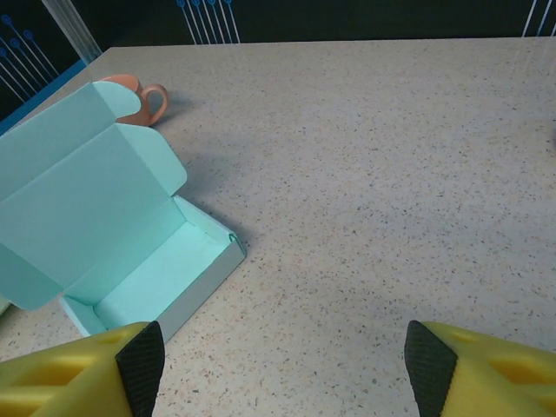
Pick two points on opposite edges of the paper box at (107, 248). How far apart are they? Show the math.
True size ~ 21.8 cm
Edge pixels: (19, 125), (170, 337)
Size in the image = sqrt((170 - 19)**2 + (337 - 125)**2) = 260 px
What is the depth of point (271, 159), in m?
0.454
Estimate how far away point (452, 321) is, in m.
0.281
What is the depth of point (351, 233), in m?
0.355
